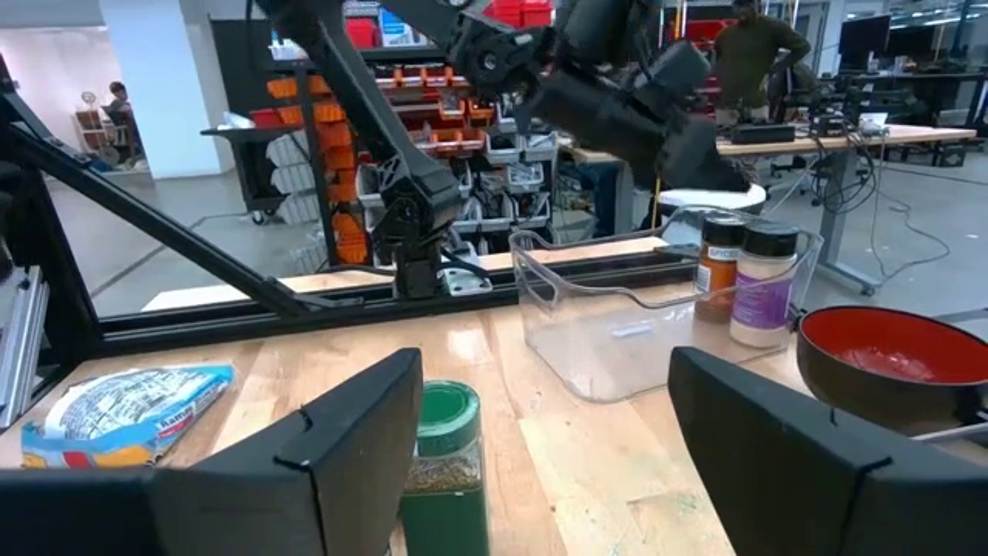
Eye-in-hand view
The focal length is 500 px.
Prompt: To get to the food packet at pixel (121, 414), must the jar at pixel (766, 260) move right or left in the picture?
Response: left

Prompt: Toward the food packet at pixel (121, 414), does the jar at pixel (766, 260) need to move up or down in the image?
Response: down

